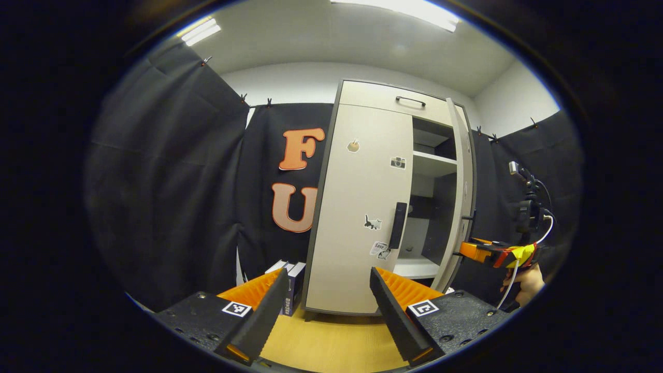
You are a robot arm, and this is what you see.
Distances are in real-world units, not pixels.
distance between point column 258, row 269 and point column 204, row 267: 45.8cm
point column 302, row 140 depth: 99.9cm
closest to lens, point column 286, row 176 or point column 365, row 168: point column 365, row 168
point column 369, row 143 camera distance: 47.6cm
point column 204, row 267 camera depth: 64.5cm
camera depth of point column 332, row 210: 46.6cm
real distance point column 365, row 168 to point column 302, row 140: 66.1cm
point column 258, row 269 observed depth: 102.7cm
